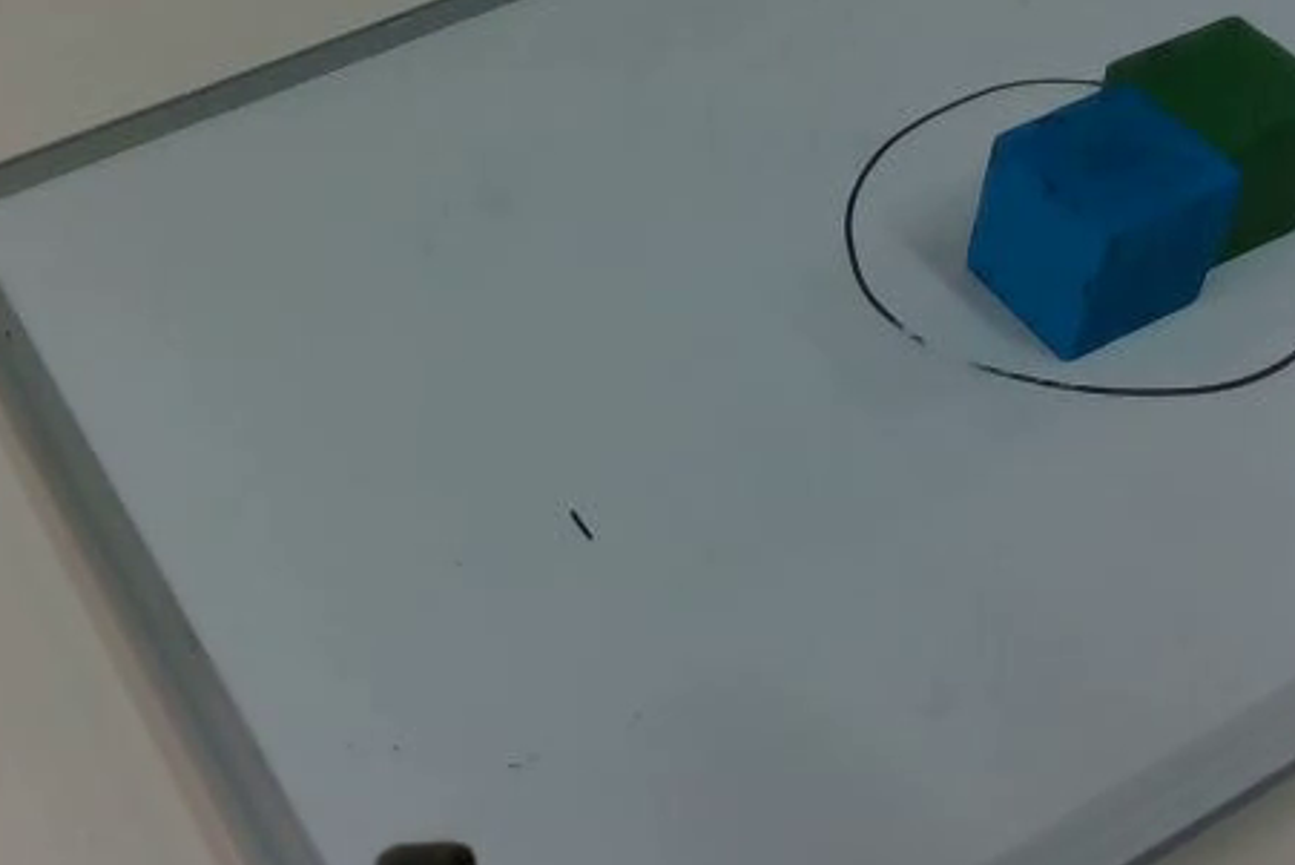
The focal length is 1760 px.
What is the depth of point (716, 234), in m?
0.56
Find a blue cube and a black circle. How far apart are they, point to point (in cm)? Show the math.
Blue cube: at (1104, 193), depth ≈ 48.7 cm
Black circle: at (1003, 372), depth ≈ 51.5 cm
Offset across the image ≈ 5.1 cm
Depth offset = 51.5 - 48.7 = 2.8 cm
Total distance = √(offset across the image² + depth offset²) = √(5.1² + 2.8²) = 5.8 cm
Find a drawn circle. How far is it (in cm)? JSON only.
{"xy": [1270, 306], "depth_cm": 52.6}
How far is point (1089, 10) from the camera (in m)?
0.63
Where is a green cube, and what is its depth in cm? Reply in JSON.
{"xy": [1227, 79], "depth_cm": 51.4}
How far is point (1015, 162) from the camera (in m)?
0.50
